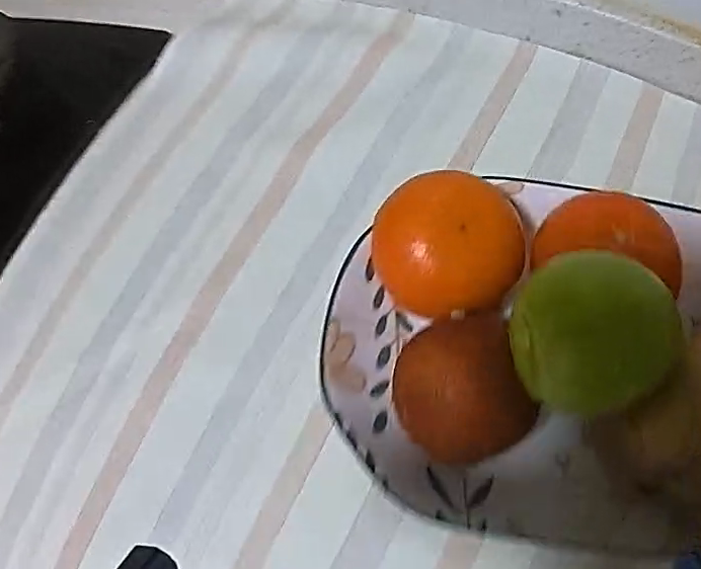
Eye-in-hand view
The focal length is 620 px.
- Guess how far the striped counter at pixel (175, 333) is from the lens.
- 302mm
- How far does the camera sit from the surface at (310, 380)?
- 279mm
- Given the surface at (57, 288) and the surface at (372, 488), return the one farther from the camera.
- The surface at (57, 288)
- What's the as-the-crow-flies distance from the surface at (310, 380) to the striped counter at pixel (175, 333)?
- 75mm
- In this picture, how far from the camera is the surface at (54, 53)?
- 432mm
